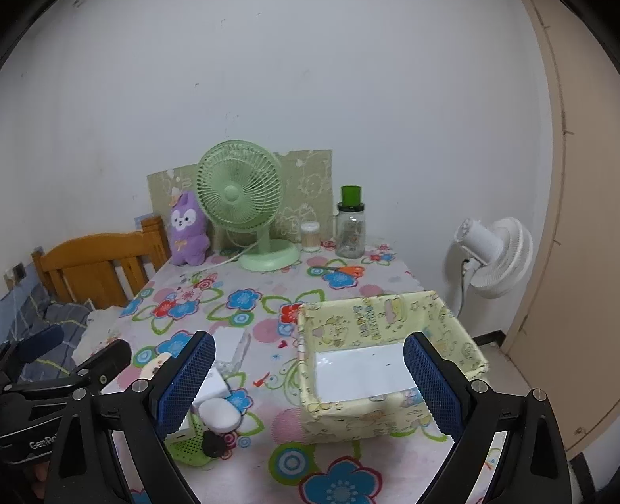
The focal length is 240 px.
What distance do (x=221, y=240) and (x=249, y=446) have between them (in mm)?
642

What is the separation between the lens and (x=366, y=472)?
0.572ft

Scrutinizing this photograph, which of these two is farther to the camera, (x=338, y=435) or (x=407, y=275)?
(x=407, y=275)

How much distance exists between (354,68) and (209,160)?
1.627ft

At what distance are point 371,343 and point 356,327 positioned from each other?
43mm

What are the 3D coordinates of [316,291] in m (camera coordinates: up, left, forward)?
(-0.083, -0.013, 0.511)

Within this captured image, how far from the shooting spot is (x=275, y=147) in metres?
0.660

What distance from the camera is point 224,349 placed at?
326 mm

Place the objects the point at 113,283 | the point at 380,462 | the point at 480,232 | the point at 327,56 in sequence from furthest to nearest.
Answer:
the point at 113,283
the point at 480,232
the point at 327,56
the point at 380,462

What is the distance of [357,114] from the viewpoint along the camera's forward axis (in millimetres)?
627

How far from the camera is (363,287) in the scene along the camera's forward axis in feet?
1.677

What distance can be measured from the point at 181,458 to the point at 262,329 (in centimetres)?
26.2

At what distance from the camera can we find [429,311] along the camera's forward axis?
0.311 meters

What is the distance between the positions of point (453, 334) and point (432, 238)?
0.632 m

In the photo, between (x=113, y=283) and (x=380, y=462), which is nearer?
(x=380, y=462)

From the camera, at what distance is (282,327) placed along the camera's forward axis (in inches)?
16.20

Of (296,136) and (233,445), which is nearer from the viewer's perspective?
(233,445)

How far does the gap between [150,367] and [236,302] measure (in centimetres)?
23.6

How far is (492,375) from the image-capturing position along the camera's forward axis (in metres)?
0.914

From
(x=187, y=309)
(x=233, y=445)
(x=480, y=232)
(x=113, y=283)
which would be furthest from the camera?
(x=113, y=283)

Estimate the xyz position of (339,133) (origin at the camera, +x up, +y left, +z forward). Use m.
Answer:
(0.346, -0.085, 0.650)

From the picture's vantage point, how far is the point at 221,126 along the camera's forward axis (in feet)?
2.021

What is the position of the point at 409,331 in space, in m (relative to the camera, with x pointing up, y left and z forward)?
(-0.116, -0.149, 0.330)
